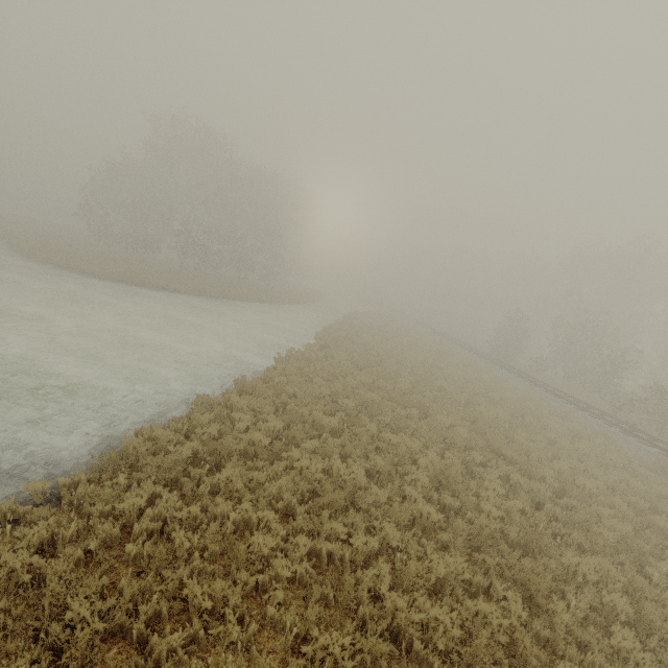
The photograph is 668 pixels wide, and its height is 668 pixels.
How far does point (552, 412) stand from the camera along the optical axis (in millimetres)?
19062

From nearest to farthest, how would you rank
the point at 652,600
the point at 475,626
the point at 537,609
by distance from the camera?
the point at 475,626
the point at 537,609
the point at 652,600

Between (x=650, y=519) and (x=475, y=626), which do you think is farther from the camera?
(x=650, y=519)

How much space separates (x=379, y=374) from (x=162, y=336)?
11.1 metres

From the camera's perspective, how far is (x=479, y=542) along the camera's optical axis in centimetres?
707

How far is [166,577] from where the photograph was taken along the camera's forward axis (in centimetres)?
470

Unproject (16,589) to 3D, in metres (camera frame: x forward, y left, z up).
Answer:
(4.12, 3.93, -3.15)

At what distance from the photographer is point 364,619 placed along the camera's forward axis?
495 cm

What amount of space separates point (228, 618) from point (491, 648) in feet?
12.8

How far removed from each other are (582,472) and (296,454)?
1043 cm

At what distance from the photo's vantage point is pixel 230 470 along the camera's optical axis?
7383 mm

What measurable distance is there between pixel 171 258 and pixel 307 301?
23004 mm

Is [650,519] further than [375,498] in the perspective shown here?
Yes

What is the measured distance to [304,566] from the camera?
17.5ft

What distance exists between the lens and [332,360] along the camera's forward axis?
717 inches

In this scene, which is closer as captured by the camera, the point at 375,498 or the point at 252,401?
the point at 375,498

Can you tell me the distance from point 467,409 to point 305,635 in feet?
43.1

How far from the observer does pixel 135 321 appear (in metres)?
17.7

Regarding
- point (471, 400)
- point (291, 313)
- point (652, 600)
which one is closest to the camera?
point (652, 600)

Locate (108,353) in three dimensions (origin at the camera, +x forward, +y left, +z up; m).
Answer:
(13.06, 8.84, -0.76)

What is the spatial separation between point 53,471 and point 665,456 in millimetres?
22806
